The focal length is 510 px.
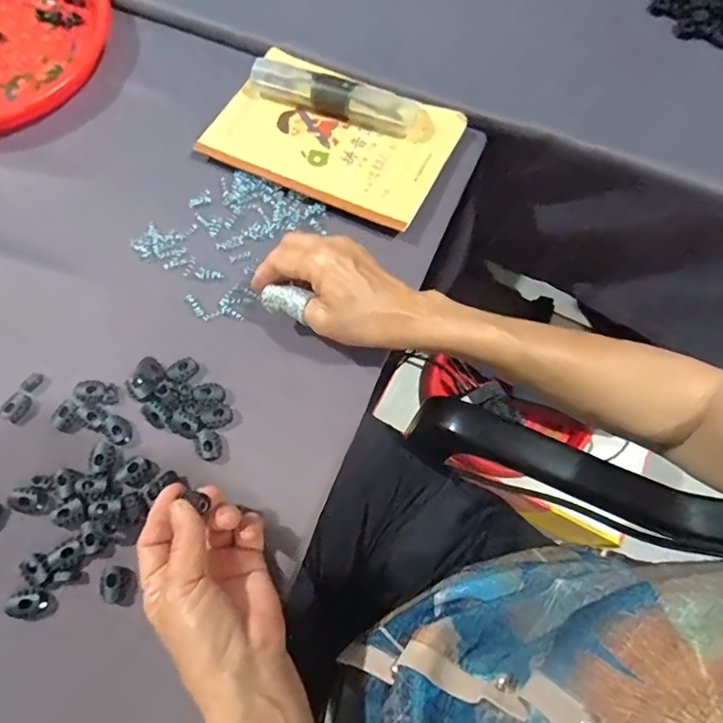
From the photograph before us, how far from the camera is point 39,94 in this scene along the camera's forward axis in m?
0.51

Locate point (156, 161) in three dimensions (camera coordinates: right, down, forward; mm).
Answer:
(-188, -183, 473)

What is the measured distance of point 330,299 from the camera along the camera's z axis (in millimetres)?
343

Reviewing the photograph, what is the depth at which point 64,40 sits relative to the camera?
0.53 m

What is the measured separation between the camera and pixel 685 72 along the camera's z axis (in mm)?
568

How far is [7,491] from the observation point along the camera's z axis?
35.7cm

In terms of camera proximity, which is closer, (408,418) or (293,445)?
(293,445)

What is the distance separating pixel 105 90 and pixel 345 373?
0.38 m

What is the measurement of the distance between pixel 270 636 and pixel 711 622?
0.707 feet

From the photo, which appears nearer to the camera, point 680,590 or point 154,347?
point 680,590

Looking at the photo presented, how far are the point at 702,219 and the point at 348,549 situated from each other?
0.45 m

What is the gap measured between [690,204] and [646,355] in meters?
0.22

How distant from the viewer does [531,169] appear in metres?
0.53

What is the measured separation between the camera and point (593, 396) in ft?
1.15

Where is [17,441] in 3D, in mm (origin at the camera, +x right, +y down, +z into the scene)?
(-249, 58, 373)

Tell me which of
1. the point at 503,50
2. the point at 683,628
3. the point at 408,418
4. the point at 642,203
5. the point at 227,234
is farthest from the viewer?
the point at 408,418

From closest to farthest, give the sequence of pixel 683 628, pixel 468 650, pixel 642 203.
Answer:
pixel 683 628 < pixel 468 650 < pixel 642 203

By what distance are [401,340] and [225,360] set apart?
142 mm

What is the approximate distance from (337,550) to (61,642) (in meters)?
0.21

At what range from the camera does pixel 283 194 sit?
45.5 cm

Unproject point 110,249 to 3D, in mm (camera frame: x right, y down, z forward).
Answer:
(-212, -95, 435)

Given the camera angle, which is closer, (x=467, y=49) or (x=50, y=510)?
(x=50, y=510)

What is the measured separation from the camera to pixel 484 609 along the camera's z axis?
1.012 ft
